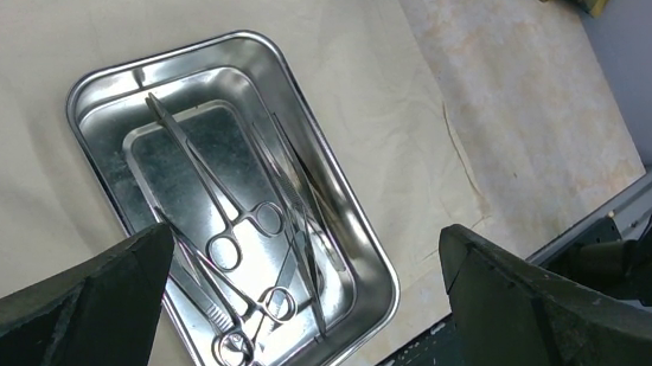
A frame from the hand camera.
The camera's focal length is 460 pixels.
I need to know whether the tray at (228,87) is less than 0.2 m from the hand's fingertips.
nope

